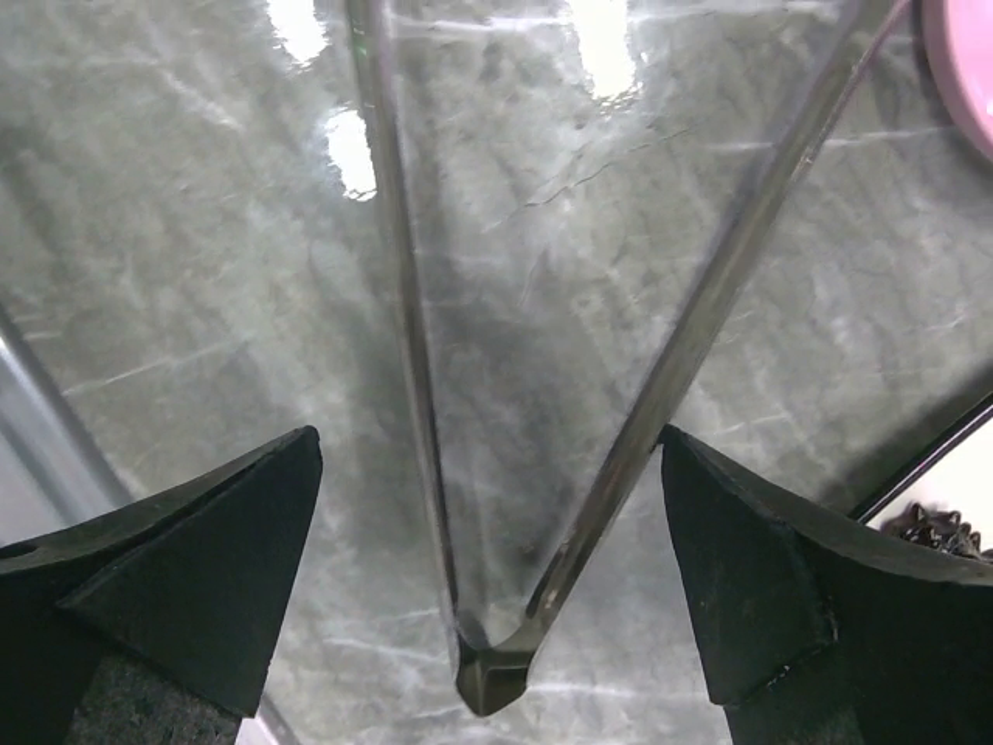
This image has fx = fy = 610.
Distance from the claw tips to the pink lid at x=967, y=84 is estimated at 0.131 meters.
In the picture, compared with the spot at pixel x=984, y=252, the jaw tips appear lower.
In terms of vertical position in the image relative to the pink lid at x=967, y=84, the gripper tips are further down.
